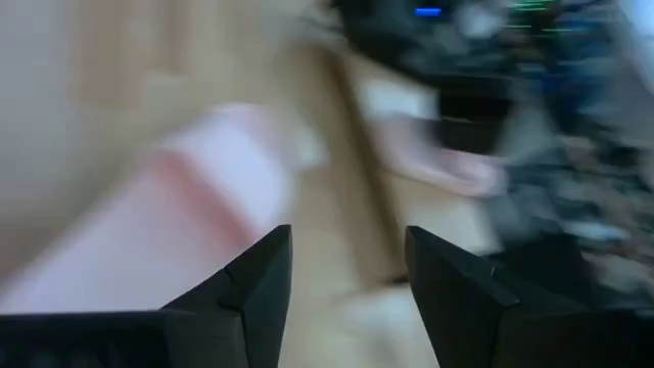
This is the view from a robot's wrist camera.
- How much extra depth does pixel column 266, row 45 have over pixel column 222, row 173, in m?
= 0.182
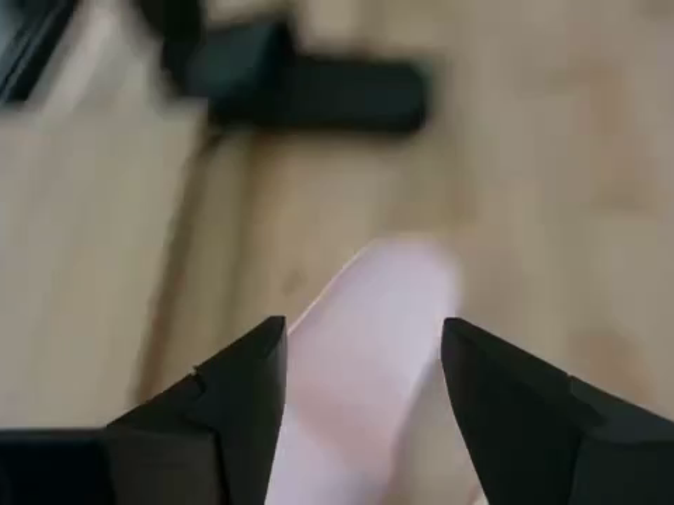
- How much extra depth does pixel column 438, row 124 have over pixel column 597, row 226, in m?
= 0.062
